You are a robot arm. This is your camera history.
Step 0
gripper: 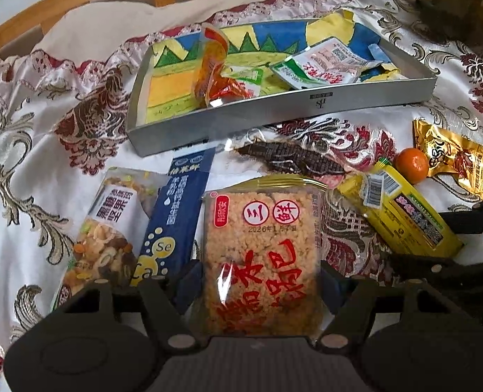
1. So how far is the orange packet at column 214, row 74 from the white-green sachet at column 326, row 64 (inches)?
6.6 inches
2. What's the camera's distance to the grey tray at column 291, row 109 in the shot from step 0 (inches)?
8.8 inches
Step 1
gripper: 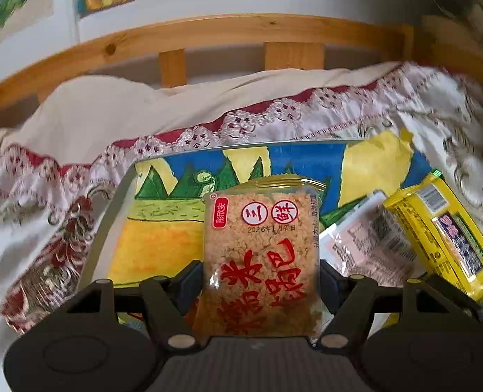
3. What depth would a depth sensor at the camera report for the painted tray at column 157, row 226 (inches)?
10.3 inches
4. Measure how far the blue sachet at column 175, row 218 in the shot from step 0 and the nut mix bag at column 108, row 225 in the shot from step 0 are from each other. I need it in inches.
1.7 inches
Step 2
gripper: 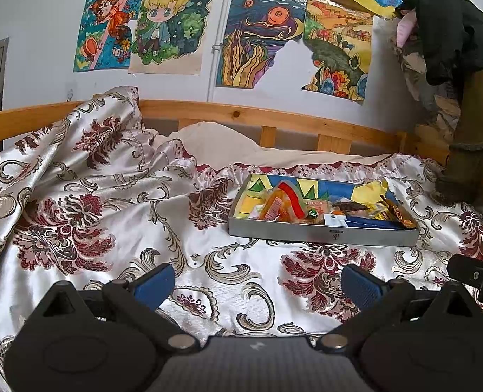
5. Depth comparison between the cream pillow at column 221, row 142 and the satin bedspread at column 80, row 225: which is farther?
the cream pillow
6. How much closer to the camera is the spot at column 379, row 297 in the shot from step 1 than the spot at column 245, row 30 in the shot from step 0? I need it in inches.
11.1 inches
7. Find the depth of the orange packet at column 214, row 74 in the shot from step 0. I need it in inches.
7.8 inches
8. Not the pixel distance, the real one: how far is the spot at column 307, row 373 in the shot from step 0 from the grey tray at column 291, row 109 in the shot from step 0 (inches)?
8.4 inches
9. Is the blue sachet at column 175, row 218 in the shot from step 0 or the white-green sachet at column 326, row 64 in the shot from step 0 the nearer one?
the blue sachet
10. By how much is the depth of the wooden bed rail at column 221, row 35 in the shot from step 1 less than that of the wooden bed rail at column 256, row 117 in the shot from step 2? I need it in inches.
14.9 inches
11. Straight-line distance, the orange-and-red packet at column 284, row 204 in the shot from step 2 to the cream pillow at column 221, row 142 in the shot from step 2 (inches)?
14.2 inches
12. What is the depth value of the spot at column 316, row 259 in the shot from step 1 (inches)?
5.2 inches
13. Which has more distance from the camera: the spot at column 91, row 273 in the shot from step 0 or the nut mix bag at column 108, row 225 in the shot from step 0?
the nut mix bag at column 108, row 225 in the shot from step 0
